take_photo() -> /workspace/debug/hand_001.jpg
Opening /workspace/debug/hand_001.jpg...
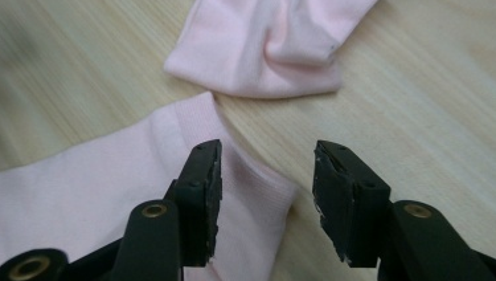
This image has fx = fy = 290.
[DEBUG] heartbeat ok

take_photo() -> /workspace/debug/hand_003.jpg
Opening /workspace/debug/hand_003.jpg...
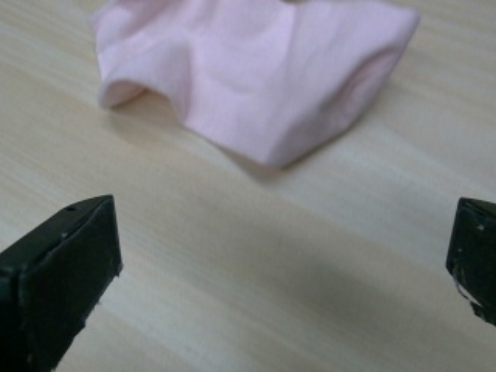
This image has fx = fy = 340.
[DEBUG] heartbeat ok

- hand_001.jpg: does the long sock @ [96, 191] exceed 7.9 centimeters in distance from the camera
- yes
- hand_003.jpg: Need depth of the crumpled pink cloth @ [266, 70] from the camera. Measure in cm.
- about 17 centimeters
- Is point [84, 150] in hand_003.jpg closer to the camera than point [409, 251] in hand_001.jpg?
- no
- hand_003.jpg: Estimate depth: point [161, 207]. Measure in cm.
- about 16 centimeters
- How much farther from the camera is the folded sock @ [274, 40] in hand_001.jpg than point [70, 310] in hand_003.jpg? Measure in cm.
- 6 centimeters
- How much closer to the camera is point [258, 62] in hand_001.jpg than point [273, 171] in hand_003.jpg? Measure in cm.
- 3 centimeters
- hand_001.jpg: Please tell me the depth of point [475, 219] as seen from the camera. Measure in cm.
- about 12 centimeters
